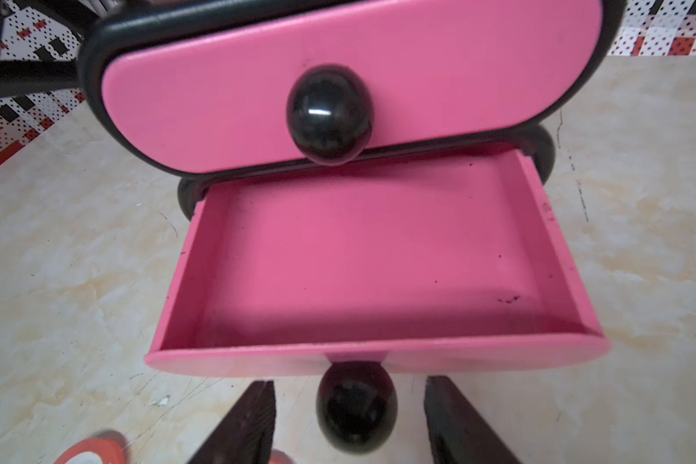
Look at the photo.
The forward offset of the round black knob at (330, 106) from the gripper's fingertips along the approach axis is 4.0 centimeters.
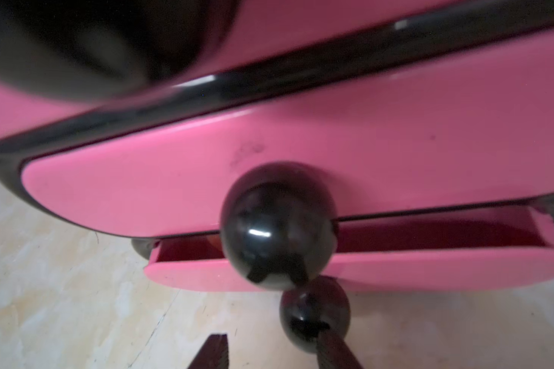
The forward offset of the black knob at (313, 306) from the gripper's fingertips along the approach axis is 1.1 centimeters.
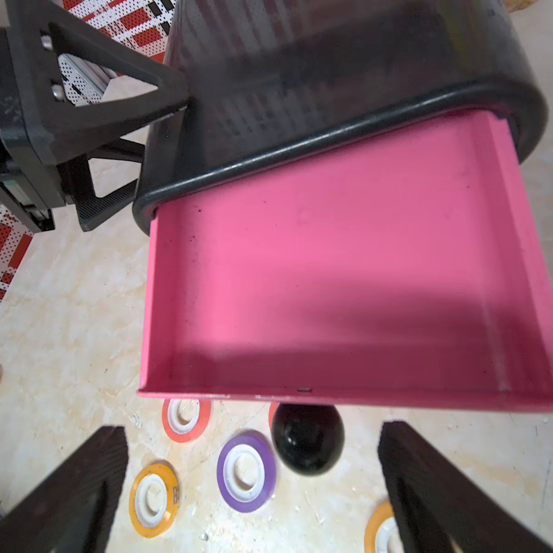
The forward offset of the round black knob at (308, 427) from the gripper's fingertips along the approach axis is 2.5 centimeters.
